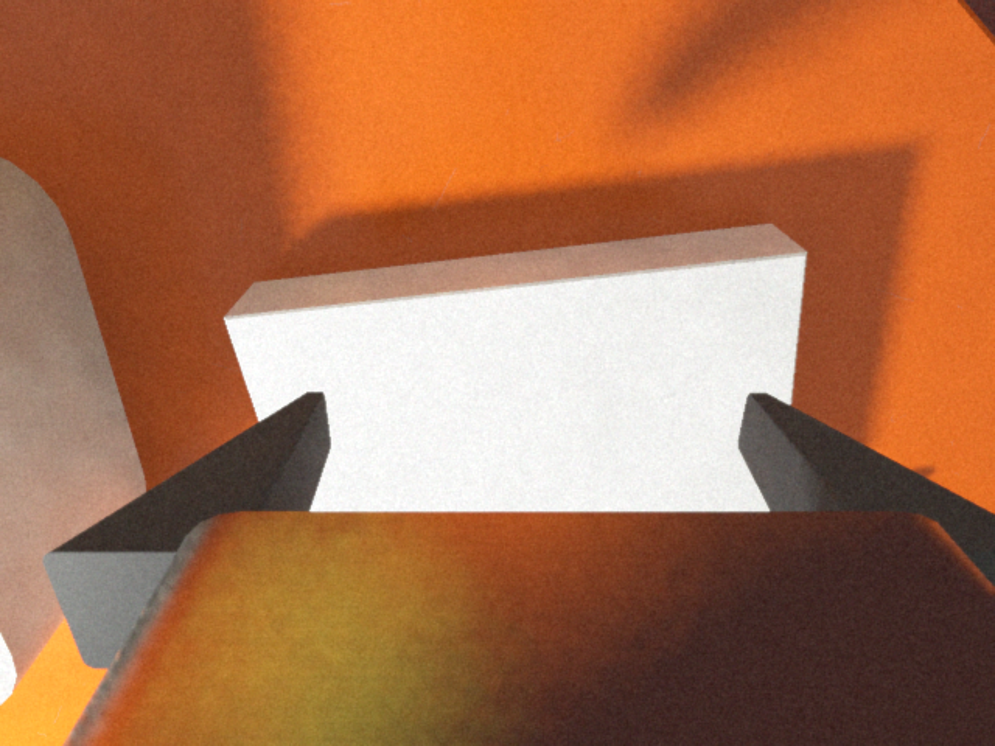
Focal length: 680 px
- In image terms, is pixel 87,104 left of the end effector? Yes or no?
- Yes.
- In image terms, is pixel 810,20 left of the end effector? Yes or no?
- No.
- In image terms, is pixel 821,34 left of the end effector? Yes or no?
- No.
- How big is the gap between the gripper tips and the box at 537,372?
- ~4.0 cm.
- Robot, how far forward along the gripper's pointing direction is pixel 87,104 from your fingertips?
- ~6.9 cm.
